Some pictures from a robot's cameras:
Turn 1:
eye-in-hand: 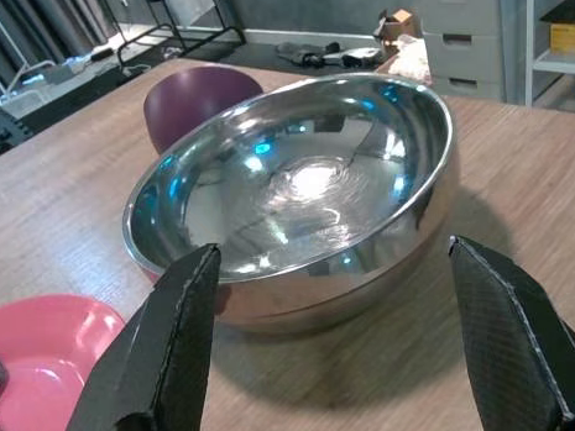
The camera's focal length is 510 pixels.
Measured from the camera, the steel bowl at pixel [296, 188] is 27.7 cm away.
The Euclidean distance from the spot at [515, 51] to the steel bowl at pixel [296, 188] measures 132.7 cm.
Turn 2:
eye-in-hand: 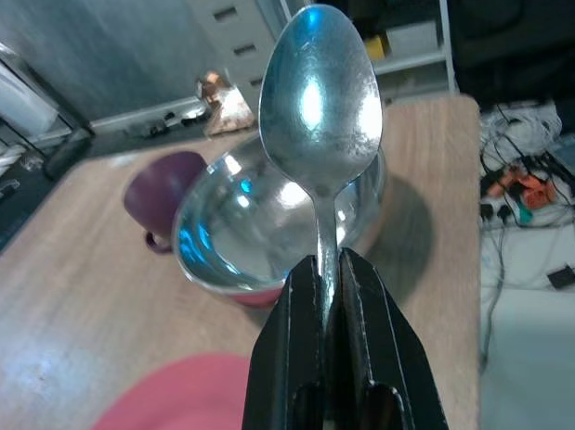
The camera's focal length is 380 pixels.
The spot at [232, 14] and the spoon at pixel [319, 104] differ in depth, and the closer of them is the spoon at pixel [319, 104].
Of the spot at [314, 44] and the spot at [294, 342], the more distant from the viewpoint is the spot at [314, 44].
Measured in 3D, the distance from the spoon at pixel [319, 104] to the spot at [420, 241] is 18.6 cm.
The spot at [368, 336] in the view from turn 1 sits 23.0 cm from the camera.
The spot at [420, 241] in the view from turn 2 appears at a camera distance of 28.0 cm.
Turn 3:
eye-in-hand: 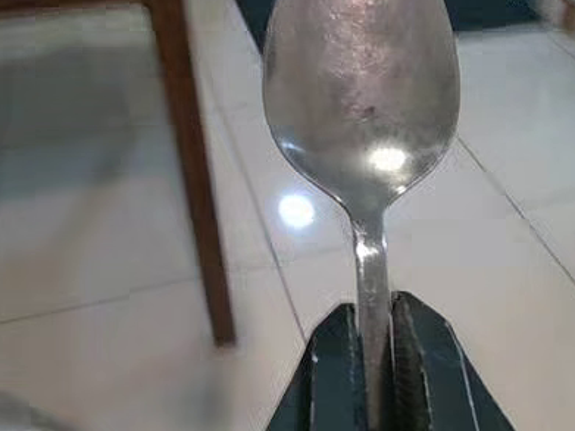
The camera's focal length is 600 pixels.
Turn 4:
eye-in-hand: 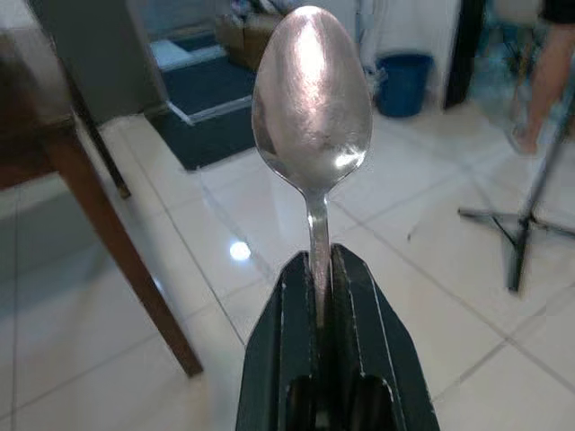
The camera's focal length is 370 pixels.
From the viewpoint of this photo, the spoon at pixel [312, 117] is 11.5 cm away.
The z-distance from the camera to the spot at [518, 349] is 85.8 cm.
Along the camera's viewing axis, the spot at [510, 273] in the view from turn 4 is 99.5 cm out.
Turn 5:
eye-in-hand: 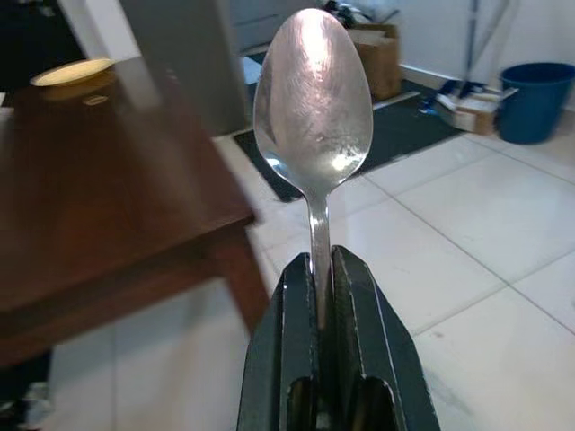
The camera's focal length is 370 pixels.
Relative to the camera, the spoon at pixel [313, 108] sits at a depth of 11.9 cm.
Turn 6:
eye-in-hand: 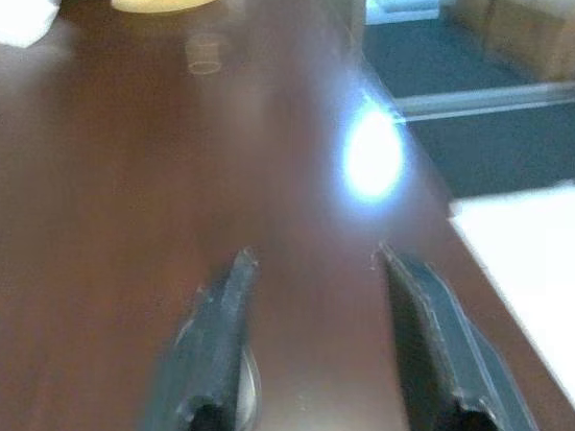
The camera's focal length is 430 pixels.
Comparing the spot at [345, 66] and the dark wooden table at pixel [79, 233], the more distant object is the spot at [345, 66].
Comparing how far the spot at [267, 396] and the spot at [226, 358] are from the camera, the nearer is the spot at [226, 358].
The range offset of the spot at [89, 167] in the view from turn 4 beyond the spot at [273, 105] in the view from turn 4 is 39.5 cm.
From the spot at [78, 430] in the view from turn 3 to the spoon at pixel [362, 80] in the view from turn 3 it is 92.8 cm.
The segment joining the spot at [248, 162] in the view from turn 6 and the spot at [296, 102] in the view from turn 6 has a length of 9.6 cm.
